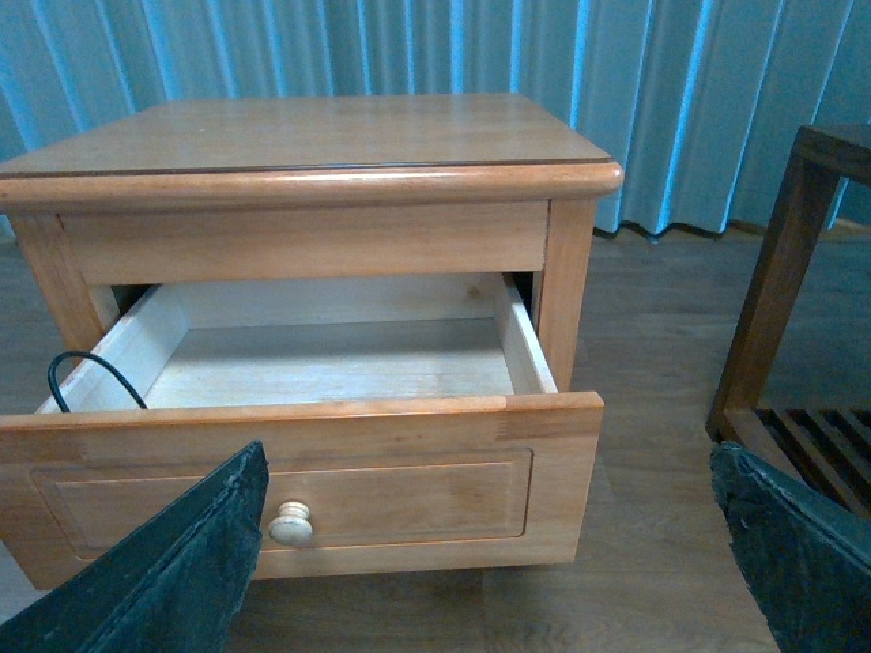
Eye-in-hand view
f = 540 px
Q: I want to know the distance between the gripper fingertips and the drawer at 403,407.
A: 204 mm
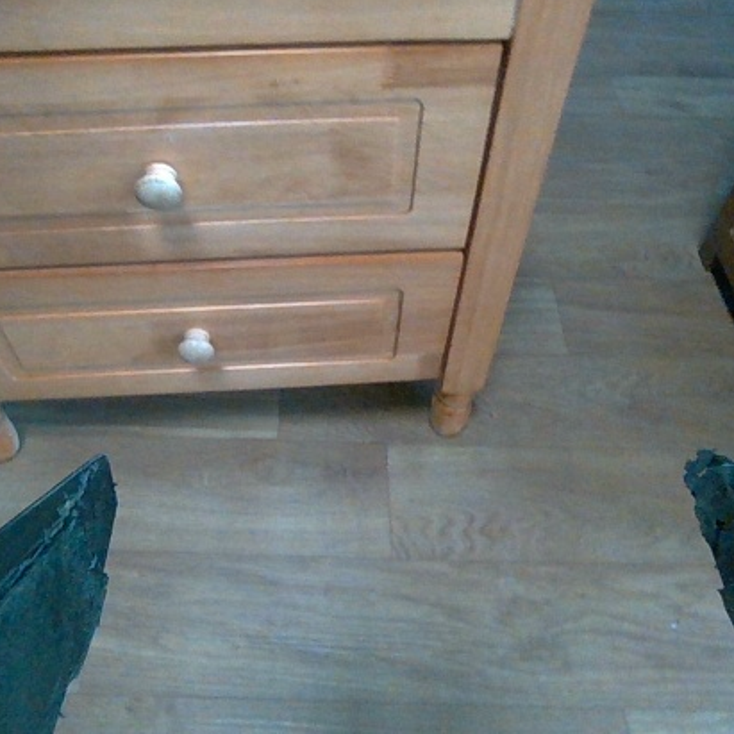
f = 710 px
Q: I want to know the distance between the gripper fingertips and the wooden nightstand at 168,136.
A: 324 mm
